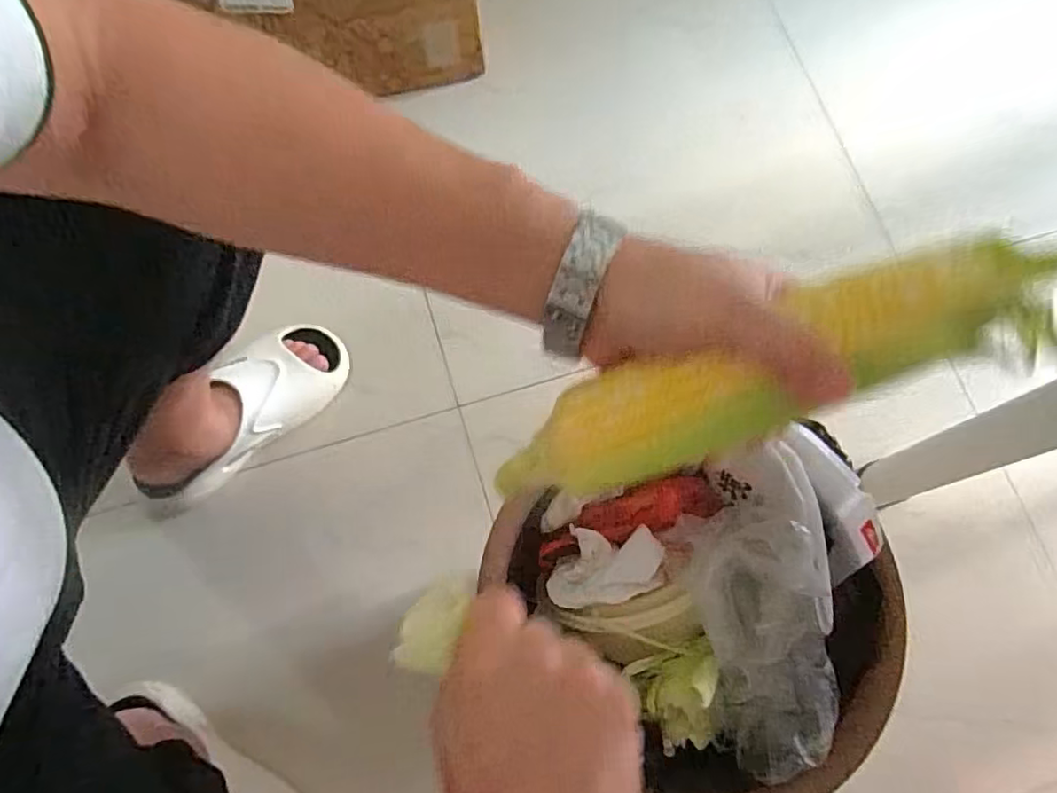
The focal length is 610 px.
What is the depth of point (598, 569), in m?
0.445
